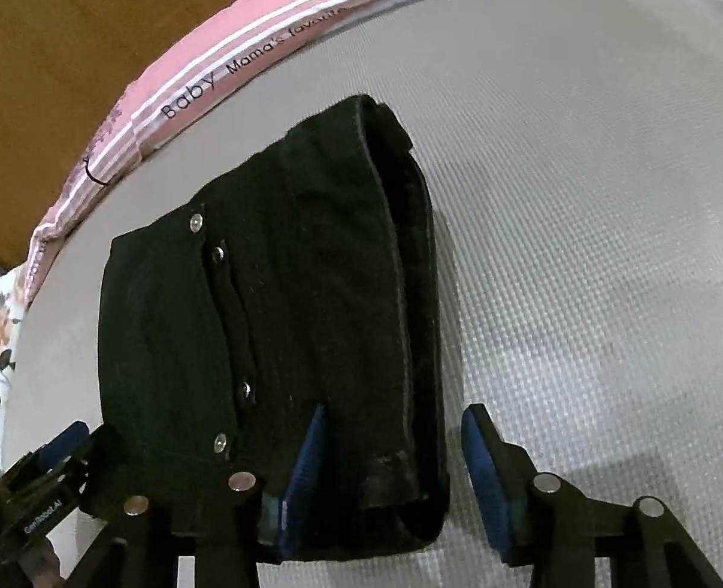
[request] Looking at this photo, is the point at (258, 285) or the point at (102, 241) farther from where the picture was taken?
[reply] The point at (102, 241).
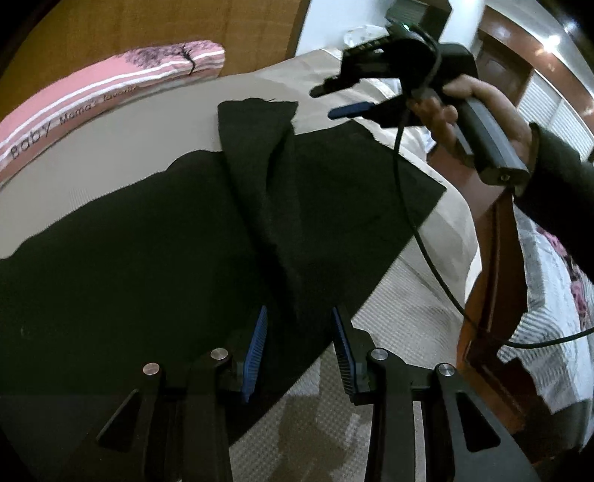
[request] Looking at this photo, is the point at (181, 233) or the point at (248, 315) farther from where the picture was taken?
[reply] The point at (181, 233).
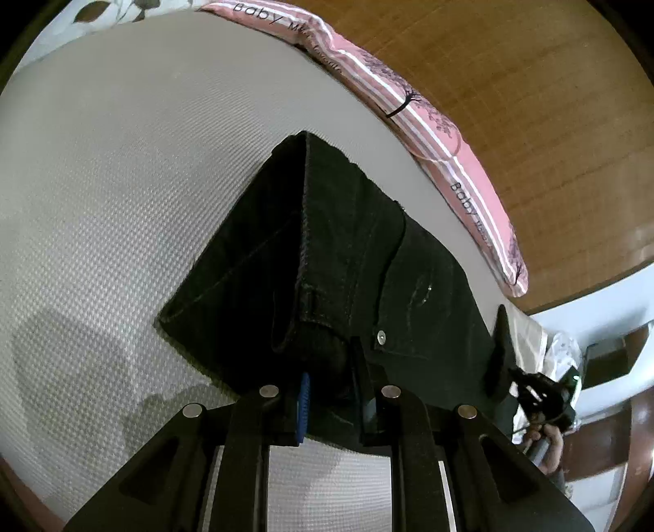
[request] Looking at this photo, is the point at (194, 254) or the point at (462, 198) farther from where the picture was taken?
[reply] The point at (462, 198).
